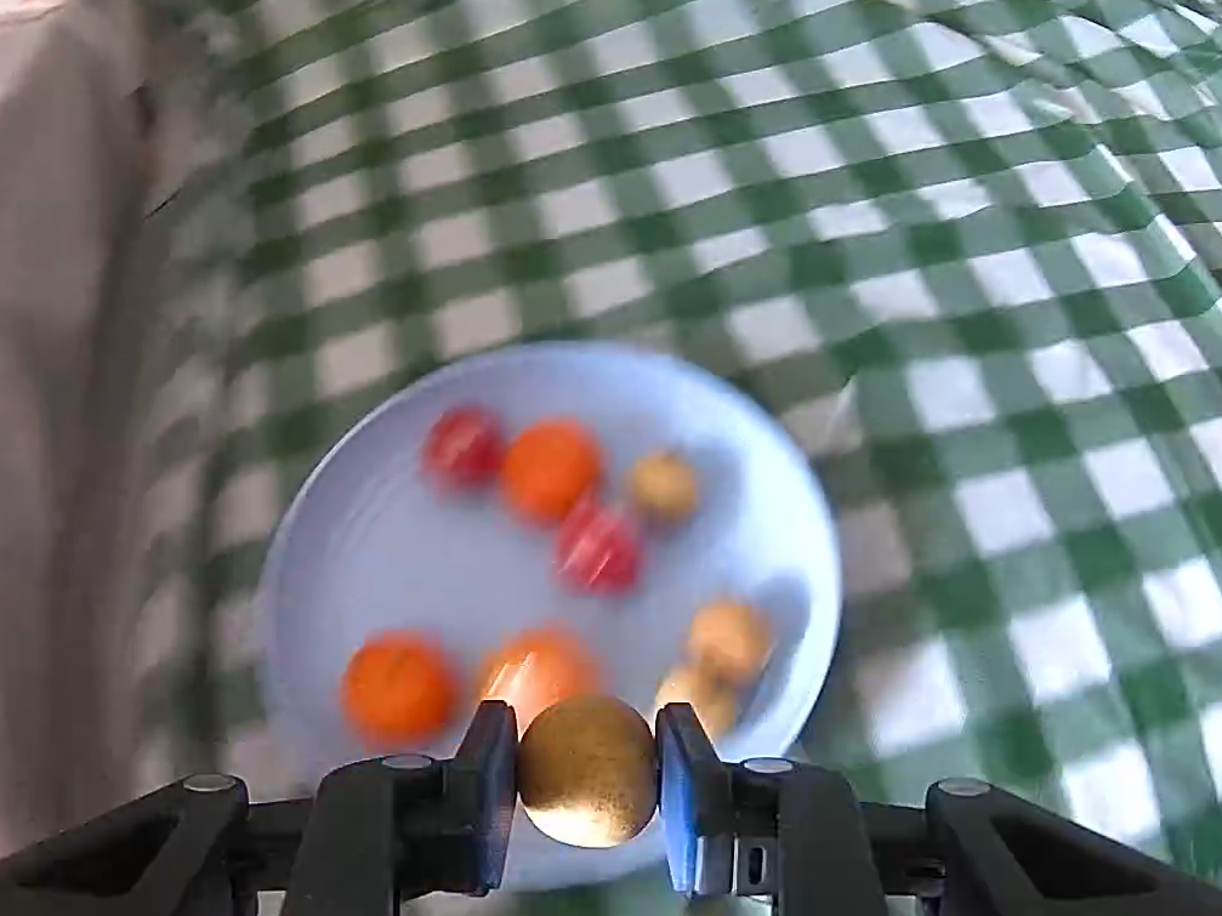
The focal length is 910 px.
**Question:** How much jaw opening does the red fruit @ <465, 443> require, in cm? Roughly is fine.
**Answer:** 3 centimetres

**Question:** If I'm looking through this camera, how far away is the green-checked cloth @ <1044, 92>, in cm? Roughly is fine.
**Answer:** 43 centimetres

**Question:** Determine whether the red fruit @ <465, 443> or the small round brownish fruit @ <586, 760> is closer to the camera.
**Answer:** The small round brownish fruit

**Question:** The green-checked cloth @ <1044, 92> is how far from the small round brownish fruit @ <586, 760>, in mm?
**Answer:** 477 millimetres

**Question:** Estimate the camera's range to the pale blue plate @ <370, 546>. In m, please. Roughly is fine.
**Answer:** 0.32 metres

